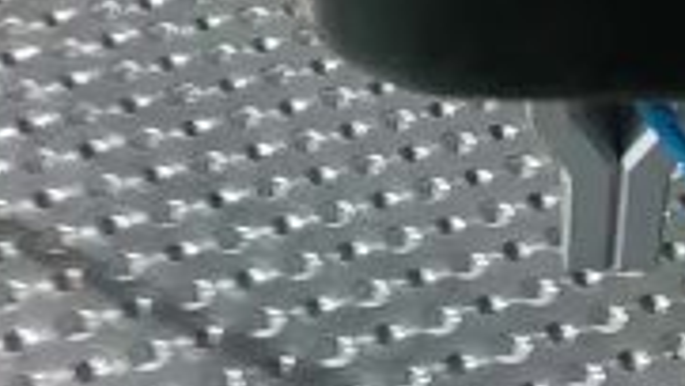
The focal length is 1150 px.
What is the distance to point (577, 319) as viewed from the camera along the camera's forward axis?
29.9 centimetres

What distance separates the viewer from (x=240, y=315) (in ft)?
0.988

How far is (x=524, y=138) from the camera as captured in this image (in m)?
0.340

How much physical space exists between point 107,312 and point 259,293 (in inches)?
1.46

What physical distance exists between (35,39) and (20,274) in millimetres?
86

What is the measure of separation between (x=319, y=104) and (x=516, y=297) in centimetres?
8.8

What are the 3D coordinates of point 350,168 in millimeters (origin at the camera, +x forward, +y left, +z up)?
(332, -2, 7)

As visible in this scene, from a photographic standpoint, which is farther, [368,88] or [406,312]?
[368,88]

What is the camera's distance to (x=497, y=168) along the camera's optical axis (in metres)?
0.333

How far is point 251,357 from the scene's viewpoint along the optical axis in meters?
0.293

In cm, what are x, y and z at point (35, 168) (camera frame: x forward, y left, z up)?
(33.6, 8.4, 0.7)

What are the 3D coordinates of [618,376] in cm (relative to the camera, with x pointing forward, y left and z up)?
(28.8, -7.0, -4.7)

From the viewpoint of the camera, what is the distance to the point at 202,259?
31.2 cm

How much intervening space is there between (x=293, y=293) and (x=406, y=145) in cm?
6.1

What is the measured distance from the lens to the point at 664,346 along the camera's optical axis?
0.294 meters

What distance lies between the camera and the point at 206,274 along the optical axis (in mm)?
309

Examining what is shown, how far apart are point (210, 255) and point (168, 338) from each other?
2.6cm

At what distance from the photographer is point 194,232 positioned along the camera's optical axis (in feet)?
1.041

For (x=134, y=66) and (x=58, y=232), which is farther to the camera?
(x=134, y=66)

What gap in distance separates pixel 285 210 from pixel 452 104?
0.206 ft
